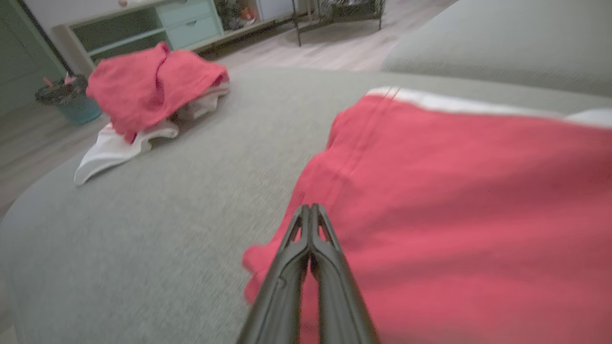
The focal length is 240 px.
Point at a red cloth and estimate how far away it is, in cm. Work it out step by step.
Pixel: (147, 81)
Opposite edges: (102, 110), (192, 53)
Size in pixels = √((192 − 102)² + (110 − 53)²) = 107 px
Real size ≈ 12.3 cm
Depth = focal length × real size / size in pixels = 240 × 12.3 / 107 = 27.6 cm
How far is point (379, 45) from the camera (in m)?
1.59
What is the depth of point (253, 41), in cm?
220.8
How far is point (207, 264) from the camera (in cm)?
14.2
